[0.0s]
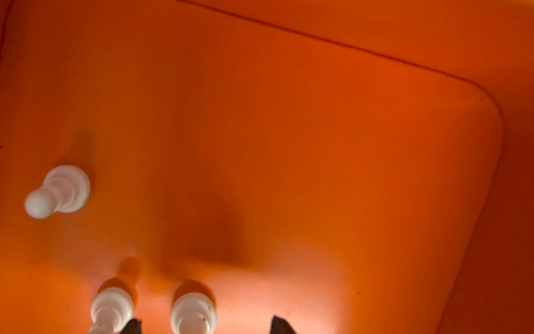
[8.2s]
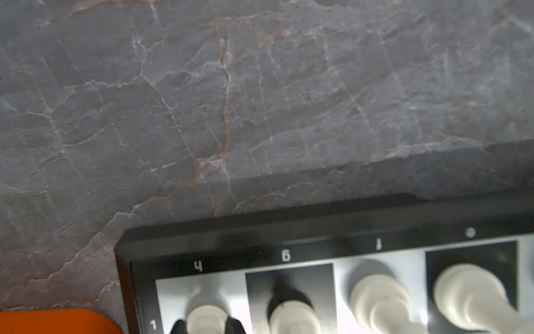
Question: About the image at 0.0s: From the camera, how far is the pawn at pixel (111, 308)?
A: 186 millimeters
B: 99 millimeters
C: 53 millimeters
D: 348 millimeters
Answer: B

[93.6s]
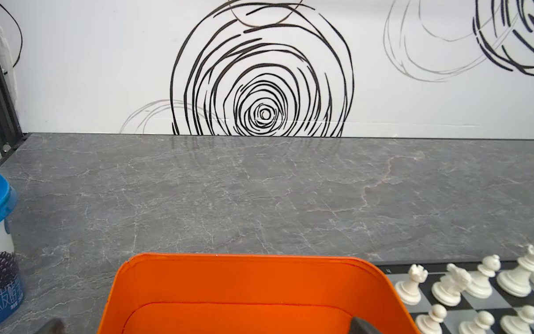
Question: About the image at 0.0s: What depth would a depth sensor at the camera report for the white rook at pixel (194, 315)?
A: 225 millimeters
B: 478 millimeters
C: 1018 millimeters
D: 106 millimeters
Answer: D

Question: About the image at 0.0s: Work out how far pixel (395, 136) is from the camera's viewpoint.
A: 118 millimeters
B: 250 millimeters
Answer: A

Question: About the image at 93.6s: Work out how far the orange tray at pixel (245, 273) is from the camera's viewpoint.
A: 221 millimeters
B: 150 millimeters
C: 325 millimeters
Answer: A

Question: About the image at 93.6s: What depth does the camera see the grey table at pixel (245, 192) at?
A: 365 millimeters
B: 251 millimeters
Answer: A

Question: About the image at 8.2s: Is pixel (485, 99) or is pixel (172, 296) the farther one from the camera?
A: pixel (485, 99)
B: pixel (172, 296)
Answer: A

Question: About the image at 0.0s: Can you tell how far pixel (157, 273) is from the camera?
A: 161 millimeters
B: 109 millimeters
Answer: B

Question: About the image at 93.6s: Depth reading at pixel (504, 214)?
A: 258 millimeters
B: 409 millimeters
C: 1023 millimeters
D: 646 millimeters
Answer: B

